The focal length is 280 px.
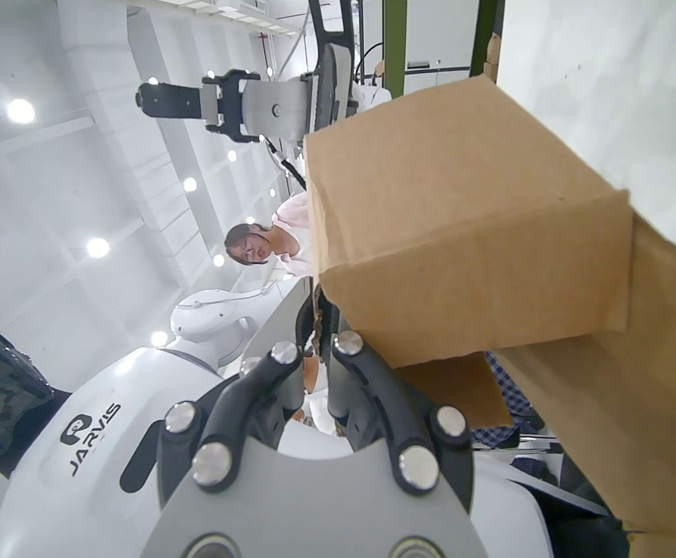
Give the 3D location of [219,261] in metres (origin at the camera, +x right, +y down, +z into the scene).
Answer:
(-2.253, -0.322, 5.027)

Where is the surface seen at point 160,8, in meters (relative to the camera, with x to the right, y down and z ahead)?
(-2.599, -3.971, 3.520)

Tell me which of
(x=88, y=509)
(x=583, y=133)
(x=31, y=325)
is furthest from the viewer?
(x=31, y=325)

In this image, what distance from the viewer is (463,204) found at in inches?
2.97

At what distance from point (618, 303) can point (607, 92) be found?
10.72 inches

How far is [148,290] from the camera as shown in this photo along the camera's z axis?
13.241ft

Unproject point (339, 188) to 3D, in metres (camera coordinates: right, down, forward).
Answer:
(0.000, -0.030, 0.090)

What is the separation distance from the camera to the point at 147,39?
11.768ft

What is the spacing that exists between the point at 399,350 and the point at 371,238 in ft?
0.130

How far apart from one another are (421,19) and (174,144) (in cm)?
443.3

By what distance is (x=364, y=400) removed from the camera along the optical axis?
0.236ft

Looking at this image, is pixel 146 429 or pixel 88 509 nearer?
pixel 88 509

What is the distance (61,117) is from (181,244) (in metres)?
2.182

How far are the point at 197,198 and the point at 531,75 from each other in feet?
16.973

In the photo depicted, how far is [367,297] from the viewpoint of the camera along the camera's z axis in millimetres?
79

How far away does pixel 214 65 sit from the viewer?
475.8cm

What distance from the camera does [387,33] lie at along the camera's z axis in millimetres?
655

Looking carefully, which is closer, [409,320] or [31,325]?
[409,320]

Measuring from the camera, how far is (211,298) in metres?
0.487

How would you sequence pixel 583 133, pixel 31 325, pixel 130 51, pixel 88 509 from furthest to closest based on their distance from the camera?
pixel 130 51 → pixel 31 325 → pixel 583 133 → pixel 88 509

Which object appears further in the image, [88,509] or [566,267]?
[88,509]

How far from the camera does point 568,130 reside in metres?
0.279

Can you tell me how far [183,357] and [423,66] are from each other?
5.469 ft
